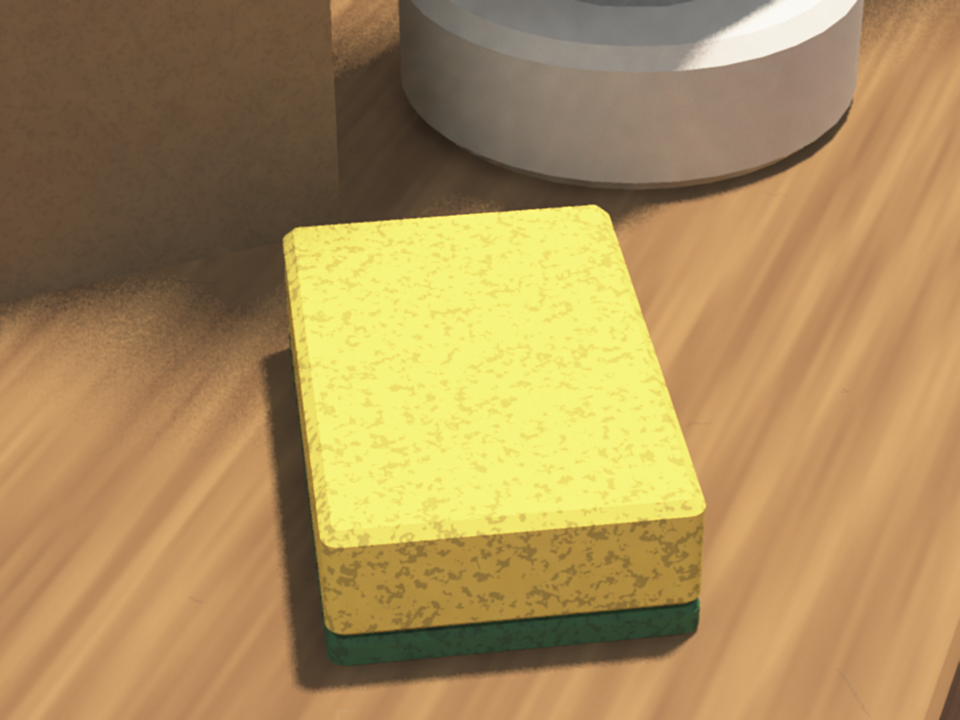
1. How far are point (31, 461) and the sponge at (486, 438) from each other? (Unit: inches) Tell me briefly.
The distance is about 3.7 inches.
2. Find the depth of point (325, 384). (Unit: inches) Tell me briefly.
About 17.0 inches.
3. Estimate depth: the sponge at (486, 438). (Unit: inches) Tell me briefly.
Close to 16.5 inches.
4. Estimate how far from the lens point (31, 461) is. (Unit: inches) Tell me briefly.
Approximately 18.1 inches.
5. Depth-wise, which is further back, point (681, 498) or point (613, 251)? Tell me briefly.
Point (613, 251), it's more distant.
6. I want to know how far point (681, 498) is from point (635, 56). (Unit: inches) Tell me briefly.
Close to 5.7 inches.
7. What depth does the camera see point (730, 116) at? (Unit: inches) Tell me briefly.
Approximately 20.8 inches.
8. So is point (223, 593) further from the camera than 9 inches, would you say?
Yes.
